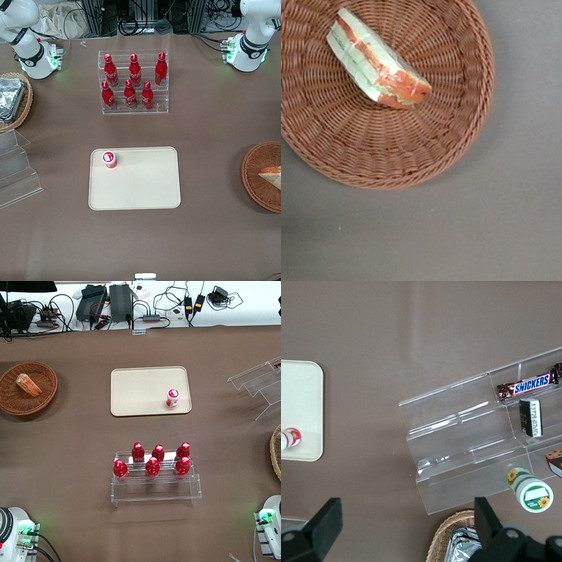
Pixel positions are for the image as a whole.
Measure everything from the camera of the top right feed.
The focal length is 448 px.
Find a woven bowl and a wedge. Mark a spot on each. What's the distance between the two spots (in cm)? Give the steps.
Woven bowl: at (453, 134), depth ≈ 59.9 cm
Wedge: at (376, 58), depth ≈ 50.0 cm
Offset across the image ≈ 11.6 cm
Depth offset = 59.9 - 50.0 = 9.9 cm
Total distance = sqrt(offset across the image^2 + depth offset^2) = sqrt(11.6^2 + 9.9^2) = 15.3 cm
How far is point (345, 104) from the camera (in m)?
0.611
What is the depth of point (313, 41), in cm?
59.1
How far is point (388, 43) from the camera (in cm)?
59.6
